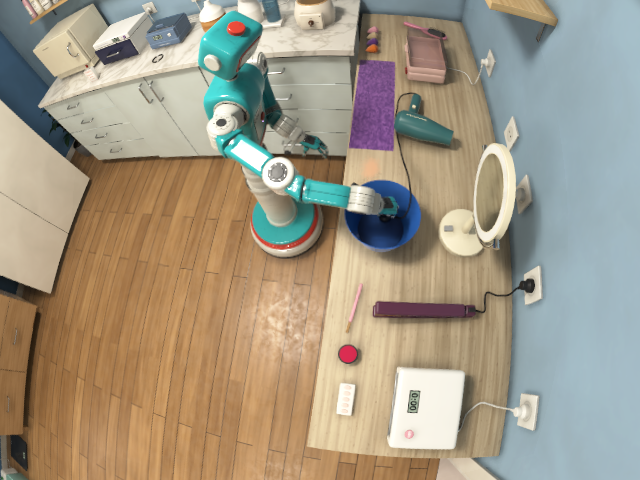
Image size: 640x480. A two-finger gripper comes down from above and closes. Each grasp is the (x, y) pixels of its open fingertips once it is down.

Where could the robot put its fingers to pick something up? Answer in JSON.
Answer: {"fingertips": [[335, 354], [361, 354]]}

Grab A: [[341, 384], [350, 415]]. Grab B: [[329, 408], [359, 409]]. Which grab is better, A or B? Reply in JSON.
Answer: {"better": "B", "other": "too_narrow"}

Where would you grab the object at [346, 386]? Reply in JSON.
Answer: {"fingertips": [[333, 397], [358, 400]]}

